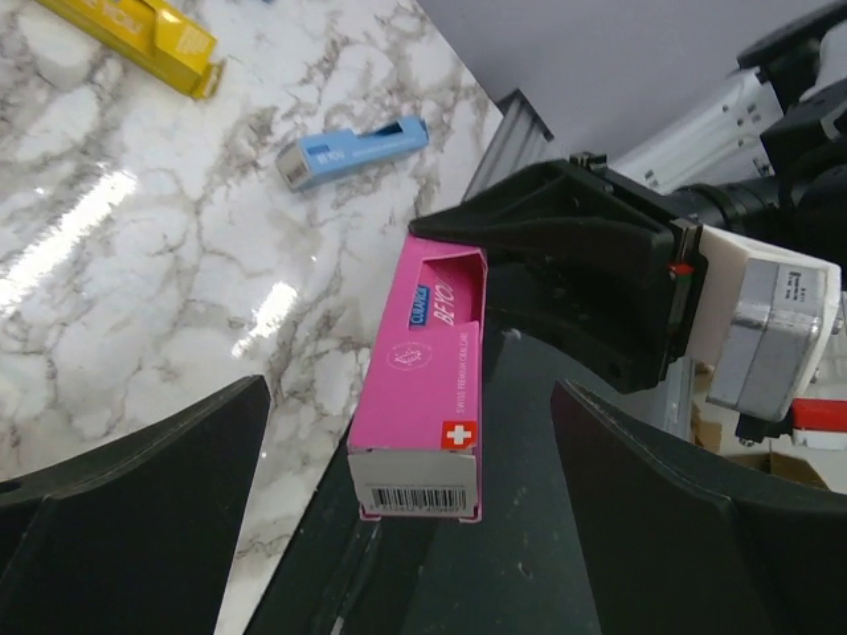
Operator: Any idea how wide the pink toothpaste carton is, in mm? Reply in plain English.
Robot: It measures about 37 mm.
